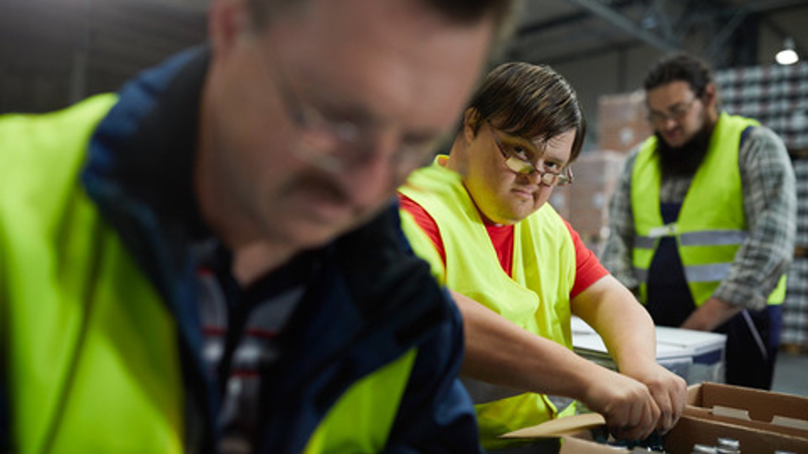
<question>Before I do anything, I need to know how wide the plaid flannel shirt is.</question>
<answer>Around 0.54 metres</answer>
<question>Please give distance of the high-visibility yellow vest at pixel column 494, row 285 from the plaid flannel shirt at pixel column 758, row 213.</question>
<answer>Around 1.21 metres</answer>
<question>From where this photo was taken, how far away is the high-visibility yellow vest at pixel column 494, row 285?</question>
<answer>Around 1.72 metres</answer>
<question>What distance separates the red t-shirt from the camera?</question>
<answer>Around 1.86 metres</answer>
